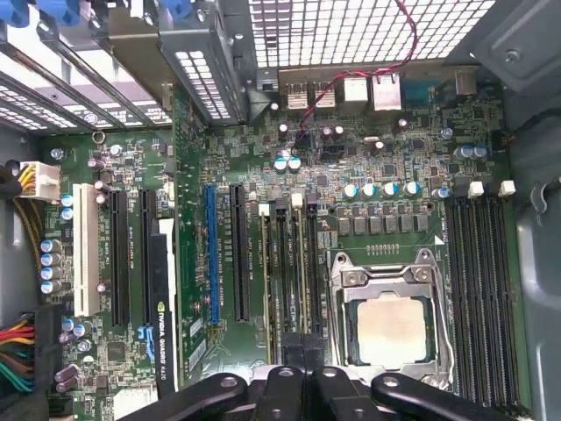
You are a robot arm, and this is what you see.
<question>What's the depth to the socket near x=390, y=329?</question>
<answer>22.2cm</answer>
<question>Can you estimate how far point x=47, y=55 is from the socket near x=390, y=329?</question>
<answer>23.3cm</answer>
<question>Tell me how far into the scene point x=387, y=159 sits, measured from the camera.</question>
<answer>23.7cm</answer>
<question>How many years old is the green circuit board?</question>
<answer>Can't tell from the photo.</answer>
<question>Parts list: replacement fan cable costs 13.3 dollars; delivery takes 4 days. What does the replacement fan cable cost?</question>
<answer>13.3 dollars</answer>
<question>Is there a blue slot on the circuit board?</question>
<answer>Yes, there is.</answer>
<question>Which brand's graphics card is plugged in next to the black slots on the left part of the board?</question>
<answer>An NVIDIA Quadro card.</answer>
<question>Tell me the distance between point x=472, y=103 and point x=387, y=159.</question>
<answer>7.2cm</answer>
